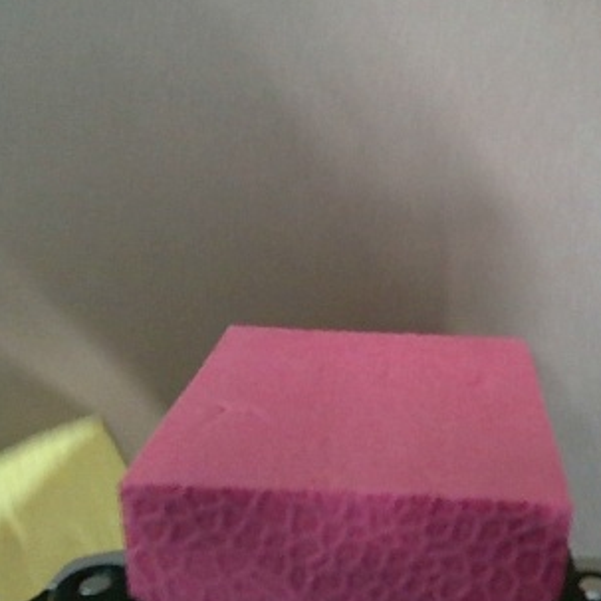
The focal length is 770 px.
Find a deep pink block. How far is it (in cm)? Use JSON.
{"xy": [350, 508], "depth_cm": 10.4}
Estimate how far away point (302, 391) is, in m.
0.131
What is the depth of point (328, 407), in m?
0.127
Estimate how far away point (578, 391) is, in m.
0.187
